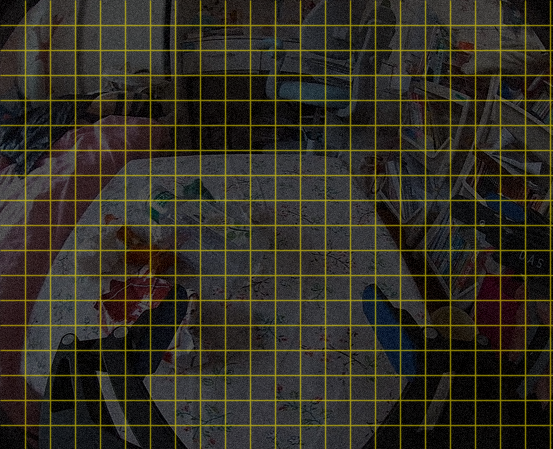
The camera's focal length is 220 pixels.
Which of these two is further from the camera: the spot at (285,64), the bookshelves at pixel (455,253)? spot at (285,64)
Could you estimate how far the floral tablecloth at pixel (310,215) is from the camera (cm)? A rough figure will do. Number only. 31
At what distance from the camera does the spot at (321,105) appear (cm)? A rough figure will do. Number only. 66
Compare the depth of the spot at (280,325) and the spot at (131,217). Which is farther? spot at (131,217)
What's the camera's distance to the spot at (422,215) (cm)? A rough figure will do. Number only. 74
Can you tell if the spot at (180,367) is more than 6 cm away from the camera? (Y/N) Y
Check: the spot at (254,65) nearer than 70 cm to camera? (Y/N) N
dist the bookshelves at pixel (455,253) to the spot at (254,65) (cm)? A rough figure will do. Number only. 125
